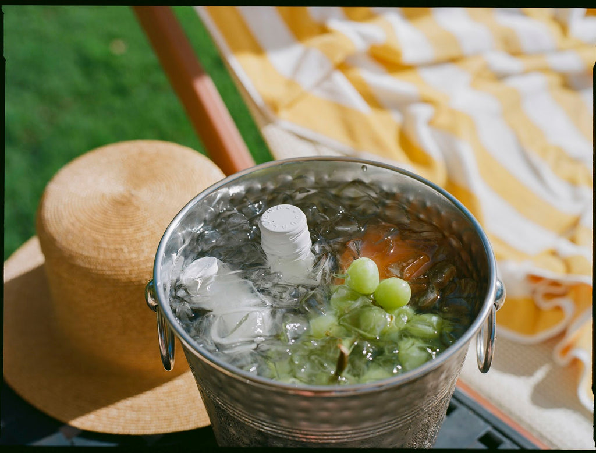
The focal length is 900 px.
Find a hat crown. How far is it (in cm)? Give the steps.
Position in the image: (113, 244)
Endpoints: (90, 358), (137, 141)
Apparent size = sqrt((137 - 90)^2 + (358 - 141)^2) = 222 px
Real size: about 17.8 cm
Distance = focal length * real size / apparent size = 900 * 17.8 / 222 = 72.2 cm
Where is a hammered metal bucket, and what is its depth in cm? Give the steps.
Position in the image: (330, 404)
Endpoints: (160, 345), (503, 300)
Apparent size = sqrt((503 - 160)^2 + (345 - 300)^2) = 346 px
Real size: about 20.1 cm
Distance = focal length * real size / apparent size = 900 * 20.1 / 346 = 52.3 cm
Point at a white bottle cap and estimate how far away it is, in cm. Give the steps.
Position in the image: (287, 241)
Endpoints: (277, 205), (297, 278)
Apparent size = sqrt((297 - 277)^2 + (278 - 205)^2) = 76 px
Real size: about 4.7 cm
Distance = focal length * real size / apparent size = 900 * 4.7 / 76 = 55.7 cm
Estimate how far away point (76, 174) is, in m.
0.753
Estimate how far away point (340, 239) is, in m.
0.599
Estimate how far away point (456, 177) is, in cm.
95.3
